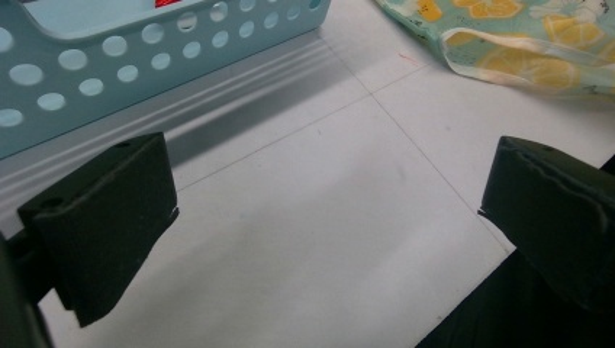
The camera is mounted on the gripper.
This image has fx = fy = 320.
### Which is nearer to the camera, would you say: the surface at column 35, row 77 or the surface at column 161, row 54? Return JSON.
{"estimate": "surface at column 35, row 77"}

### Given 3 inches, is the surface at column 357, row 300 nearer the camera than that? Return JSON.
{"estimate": false}

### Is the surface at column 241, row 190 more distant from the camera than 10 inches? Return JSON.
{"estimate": false}

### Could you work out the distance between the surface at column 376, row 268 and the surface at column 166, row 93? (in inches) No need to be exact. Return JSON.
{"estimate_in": 5}

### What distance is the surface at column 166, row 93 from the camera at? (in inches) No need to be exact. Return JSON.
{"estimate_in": 6}

